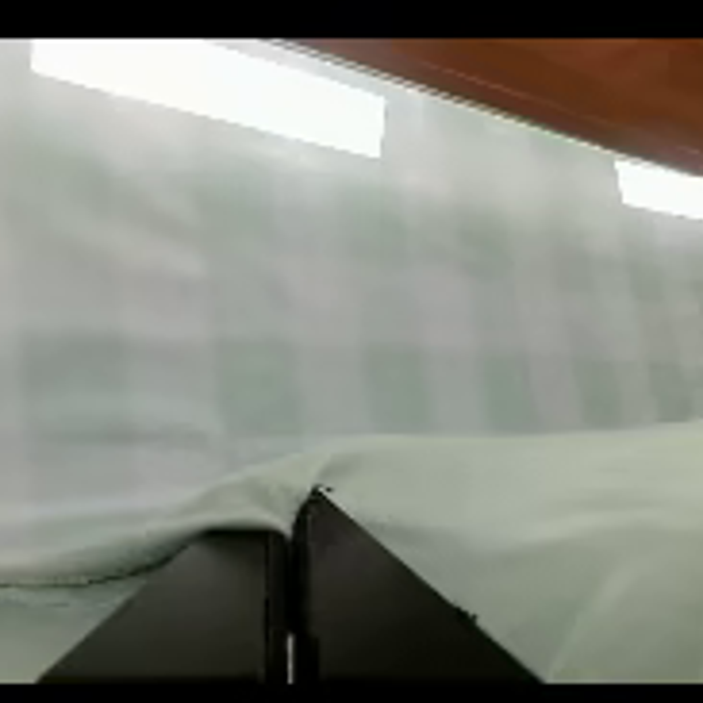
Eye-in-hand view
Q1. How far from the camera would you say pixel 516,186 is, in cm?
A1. 49.9

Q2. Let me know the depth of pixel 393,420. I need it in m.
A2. 0.396

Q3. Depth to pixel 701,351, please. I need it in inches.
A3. 23.2

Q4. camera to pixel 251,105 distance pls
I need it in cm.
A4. 38.4

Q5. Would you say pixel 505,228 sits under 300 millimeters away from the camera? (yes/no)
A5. no

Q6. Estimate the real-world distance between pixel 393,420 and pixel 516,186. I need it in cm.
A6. 17.1

